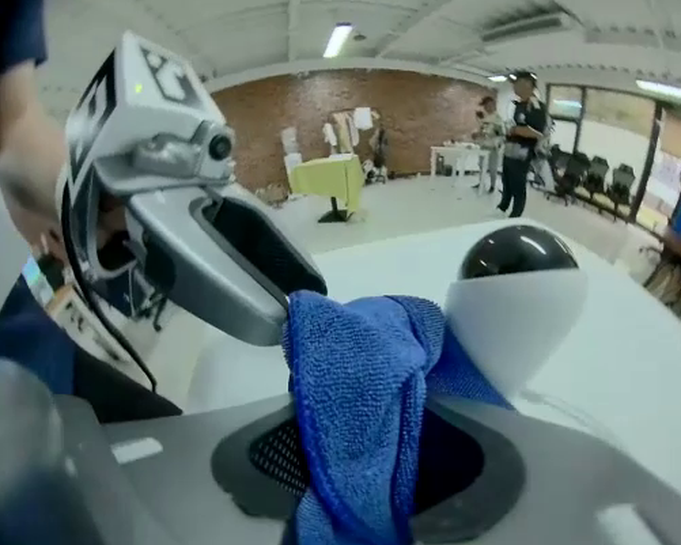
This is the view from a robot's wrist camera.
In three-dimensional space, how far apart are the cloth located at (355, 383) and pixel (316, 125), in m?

4.59

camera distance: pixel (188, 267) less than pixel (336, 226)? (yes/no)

yes

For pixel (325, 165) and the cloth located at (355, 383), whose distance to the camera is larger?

pixel (325, 165)

